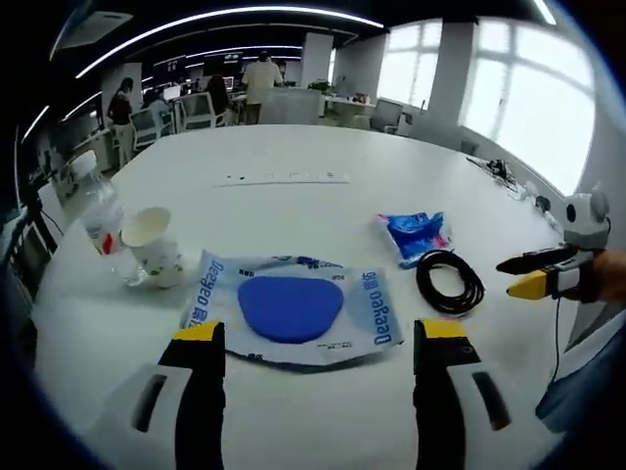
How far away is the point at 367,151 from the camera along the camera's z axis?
65.7cm

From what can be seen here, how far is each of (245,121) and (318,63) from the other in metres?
3.54

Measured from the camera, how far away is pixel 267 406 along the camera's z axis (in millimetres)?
128

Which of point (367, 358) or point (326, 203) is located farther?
point (326, 203)

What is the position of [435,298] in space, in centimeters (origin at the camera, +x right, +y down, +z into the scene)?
(14.9, 8.3, 22.6)

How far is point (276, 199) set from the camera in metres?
0.37

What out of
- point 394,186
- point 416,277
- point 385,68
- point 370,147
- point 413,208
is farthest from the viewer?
point 385,68

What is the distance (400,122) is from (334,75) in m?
3.83

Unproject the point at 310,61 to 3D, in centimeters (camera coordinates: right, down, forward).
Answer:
(-24.1, -448.6, 400.0)

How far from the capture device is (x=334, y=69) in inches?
182.35

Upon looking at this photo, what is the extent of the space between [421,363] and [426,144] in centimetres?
122.6

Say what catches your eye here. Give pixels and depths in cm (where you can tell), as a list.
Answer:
- clear plastic bottle (103, 225)
- round white table (293, 147): 60.0 cm
- white paper cup (154, 245): 15.2 cm
- coiled black cable (449, 281)
- small blue crinkled pouch (416, 233): 30.0 cm

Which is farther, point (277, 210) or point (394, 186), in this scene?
point (394, 186)

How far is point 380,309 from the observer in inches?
7.45

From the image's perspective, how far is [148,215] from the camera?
17.7 cm

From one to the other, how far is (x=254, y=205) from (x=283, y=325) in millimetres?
229

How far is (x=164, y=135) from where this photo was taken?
76.65 inches

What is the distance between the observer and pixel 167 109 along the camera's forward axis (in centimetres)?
188.1
